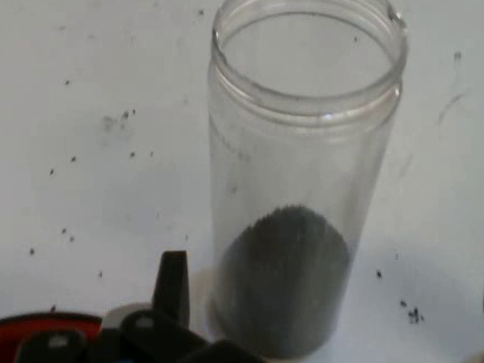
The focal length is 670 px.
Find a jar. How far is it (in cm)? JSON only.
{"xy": [310, 45], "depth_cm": 23.9}
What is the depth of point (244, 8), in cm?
23.0
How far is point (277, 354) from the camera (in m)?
0.325
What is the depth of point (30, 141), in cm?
42.5
